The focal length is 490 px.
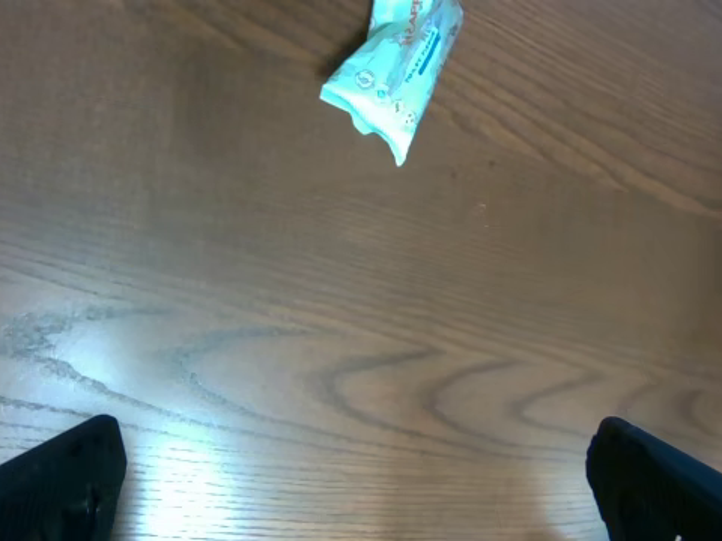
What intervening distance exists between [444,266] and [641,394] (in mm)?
284

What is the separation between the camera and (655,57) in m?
0.465

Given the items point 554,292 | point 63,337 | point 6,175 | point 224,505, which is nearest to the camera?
point 6,175

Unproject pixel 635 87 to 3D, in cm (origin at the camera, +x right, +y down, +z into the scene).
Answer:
(25.9, -17.2, 46.1)

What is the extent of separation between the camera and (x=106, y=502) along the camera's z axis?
0.089 m

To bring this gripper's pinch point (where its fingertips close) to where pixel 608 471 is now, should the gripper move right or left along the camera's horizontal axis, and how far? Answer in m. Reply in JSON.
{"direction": "right", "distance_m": 0.047}

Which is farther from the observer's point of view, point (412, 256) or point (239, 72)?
point (412, 256)

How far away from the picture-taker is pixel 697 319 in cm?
53.3

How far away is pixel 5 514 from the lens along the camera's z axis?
65 millimetres

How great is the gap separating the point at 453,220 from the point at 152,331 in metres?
0.247

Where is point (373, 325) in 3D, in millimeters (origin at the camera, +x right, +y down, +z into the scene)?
(10, 44, 394)

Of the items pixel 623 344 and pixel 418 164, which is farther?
pixel 623 344

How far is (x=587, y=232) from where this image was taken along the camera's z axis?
462 millimetres

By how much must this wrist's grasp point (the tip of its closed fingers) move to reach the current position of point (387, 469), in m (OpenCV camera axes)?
(0.025, 0.136, 0.321)

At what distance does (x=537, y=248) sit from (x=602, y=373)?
0.156 m

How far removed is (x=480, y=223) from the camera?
0.417m

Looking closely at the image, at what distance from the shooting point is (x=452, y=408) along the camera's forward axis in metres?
0.432

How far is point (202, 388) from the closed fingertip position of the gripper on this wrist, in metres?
0.284

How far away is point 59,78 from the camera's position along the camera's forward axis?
294 millimetres

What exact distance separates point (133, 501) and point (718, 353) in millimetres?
610

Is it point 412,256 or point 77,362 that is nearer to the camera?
point 77,362

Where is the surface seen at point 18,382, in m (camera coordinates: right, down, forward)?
(-0.220, 0.072, 0.308)

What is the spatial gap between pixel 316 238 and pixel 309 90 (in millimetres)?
106

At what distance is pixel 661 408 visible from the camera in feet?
1.739

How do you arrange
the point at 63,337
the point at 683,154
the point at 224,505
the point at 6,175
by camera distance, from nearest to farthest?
the point at 6,175 < the point at 63,337 < the point at 224,505 < the point at 683,154

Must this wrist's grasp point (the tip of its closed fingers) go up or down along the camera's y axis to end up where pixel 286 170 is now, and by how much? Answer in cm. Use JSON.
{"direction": "up", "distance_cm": 10.6}

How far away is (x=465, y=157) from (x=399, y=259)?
0.101 m
